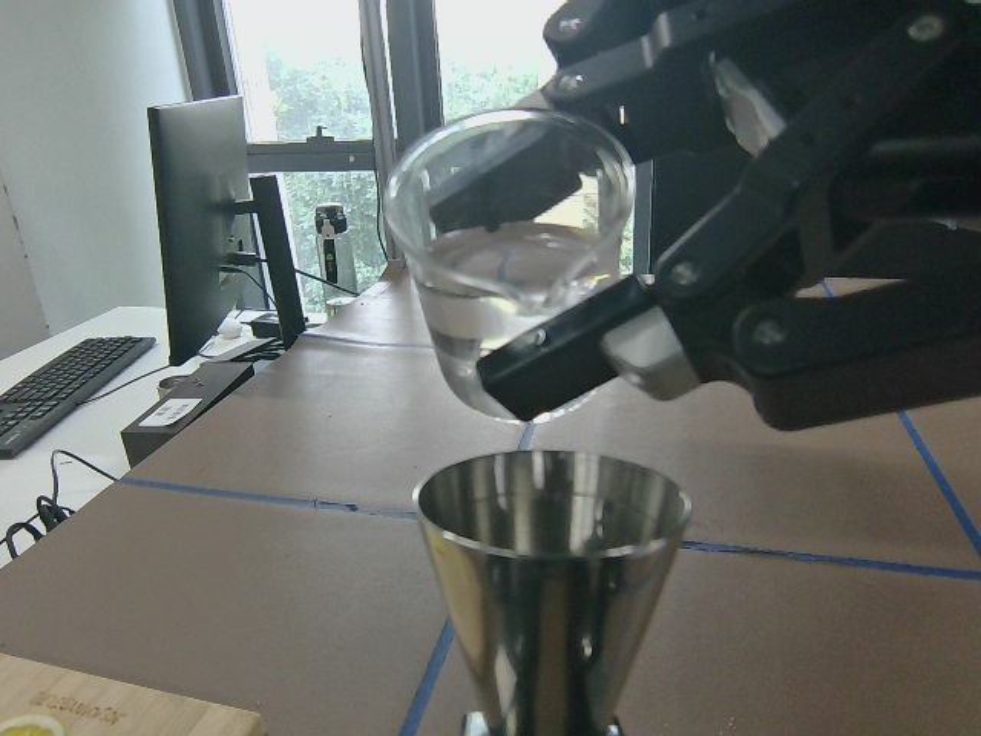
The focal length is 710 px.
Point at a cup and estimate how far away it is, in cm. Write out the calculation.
Location: (509, 203)
Opposite edges: (427, 328), (583, 119)
Apparent size = √((583 − 427)² + (328 − 119)²) = 261 px
Actual size ≈ 5.8 cm
Depth = focal length × actual size / apparent size = 710 × 5.8 / 261 = 15.8 cm
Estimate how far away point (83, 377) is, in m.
1.208
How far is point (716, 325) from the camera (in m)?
0.130
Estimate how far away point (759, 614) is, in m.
0.520
